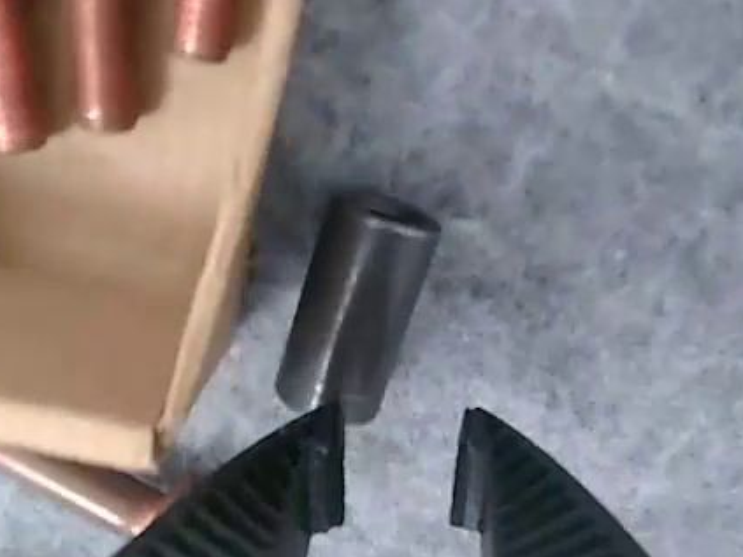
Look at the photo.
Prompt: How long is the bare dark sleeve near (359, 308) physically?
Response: close to 4 cm

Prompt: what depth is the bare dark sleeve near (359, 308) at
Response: 13 cm, roughly.

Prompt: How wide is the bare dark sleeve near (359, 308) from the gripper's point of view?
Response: Looks like 2 cm.

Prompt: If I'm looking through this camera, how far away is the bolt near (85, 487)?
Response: Approximately 14 cm.

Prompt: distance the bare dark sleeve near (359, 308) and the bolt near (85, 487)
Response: Around 6 cm, point to point.

